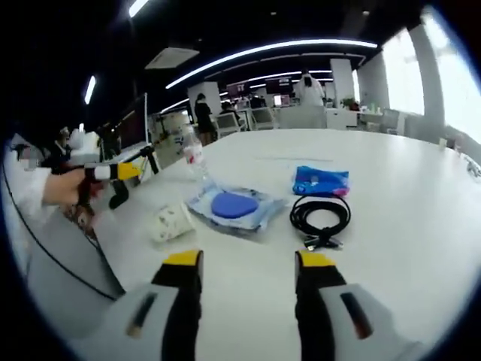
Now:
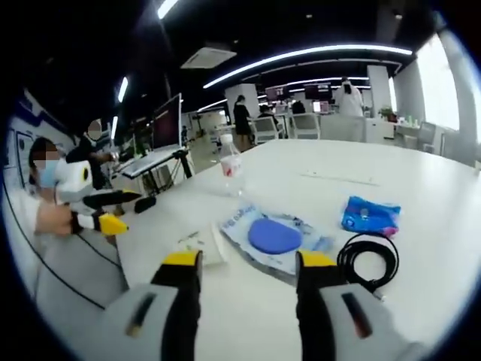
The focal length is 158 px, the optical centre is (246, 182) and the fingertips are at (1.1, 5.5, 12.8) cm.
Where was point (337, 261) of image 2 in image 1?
[290, 218]
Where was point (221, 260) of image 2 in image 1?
[190, 228]
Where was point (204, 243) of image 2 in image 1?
[173, 213]
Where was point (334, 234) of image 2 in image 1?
[286, 197]
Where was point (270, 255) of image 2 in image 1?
[231, 219]
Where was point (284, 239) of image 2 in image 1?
[242, 206]
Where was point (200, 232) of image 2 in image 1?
[169, 204]
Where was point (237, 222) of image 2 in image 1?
[201, 199]
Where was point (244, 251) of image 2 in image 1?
[208, 218]
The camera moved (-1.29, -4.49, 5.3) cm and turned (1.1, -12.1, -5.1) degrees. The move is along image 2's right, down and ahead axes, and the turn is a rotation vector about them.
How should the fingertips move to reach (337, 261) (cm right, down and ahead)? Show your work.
In image 1: (290, 218)
Lens distortion: too large to triangulate
Estimated depth ≈ 18.6 cm
Right of the camera ≈ 13.5 cm
Down from the camera ≈ 11.8 cm
From the fingertips = (right, down, depth) − fingertips = (13.5, 11.8, 18.6) − (1.1, 5.5, 12.8) = (12.4, 6.3, 5.8) cm
Between the fingers? no
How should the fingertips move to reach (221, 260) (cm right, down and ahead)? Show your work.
In image 1: (190, 228)
Lens distortion: too large to triangulate
Estimated depth ≈ 22.2 cm
Right of the camera ≈ -4.0 cm
Down from the camera ≈ 12.2 cm
From the fingertips = (right, down, depth) − fingertips = (-4.0, 12.2, 22.2) − (1.1, 5.5, 12.8) = (-5.1, 6.7, 9.4) cm
Between the fingers? no
